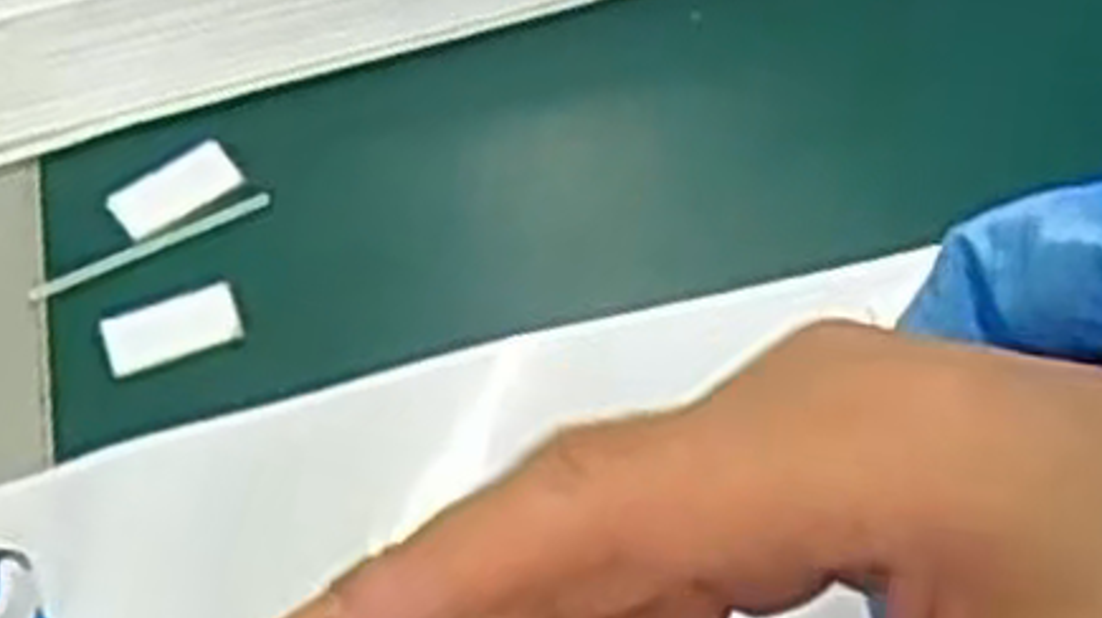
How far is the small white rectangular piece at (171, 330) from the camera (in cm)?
43.8
